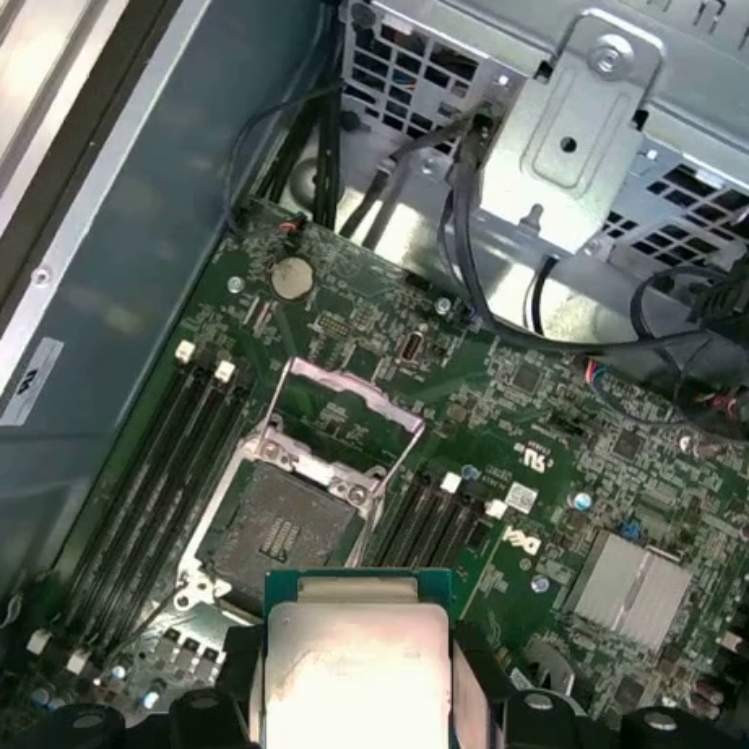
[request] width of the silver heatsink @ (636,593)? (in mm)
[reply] For the silver heatsink @ (636,593), the width is 47mm.
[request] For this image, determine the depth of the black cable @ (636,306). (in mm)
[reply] The estimated depth of the black cable @ (636,306) from the camera is 301mm.
